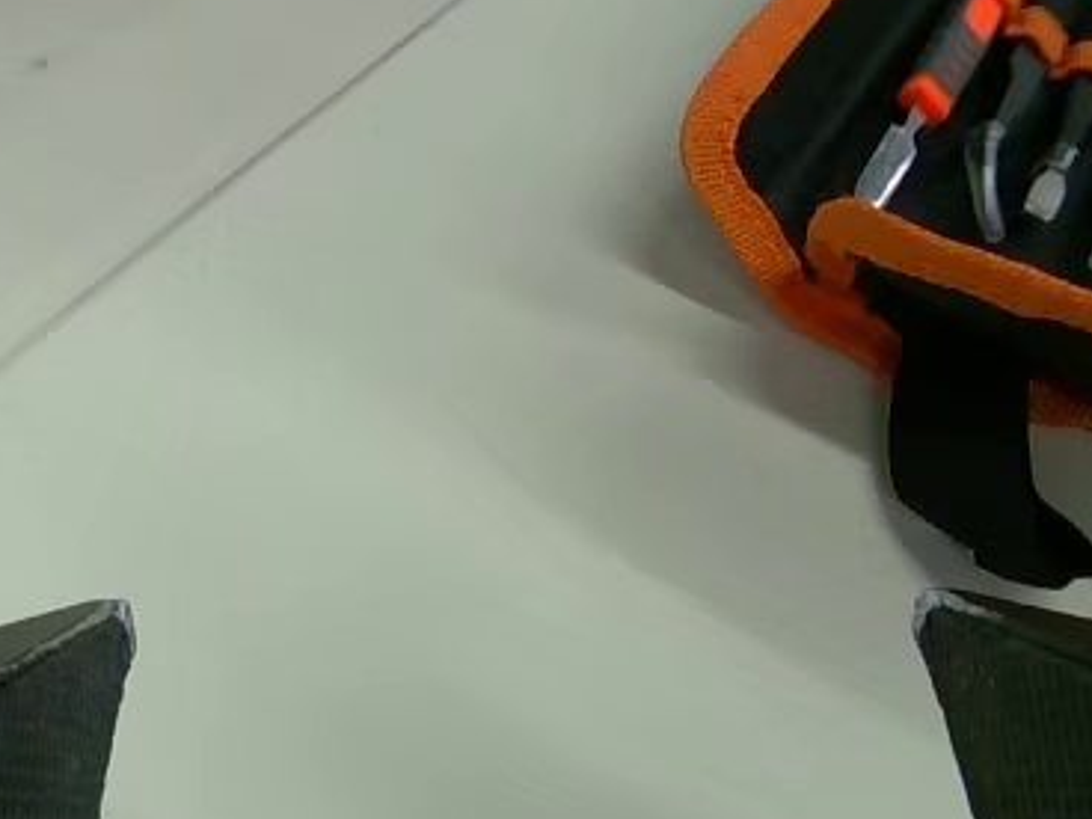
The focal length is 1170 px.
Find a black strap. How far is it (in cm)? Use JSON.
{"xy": [971, 458], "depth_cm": 18.0}
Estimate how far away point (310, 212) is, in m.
0.222
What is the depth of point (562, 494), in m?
0.181
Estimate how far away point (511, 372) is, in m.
0.196
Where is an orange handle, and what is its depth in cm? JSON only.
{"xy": [930, 87], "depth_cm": 20.9}
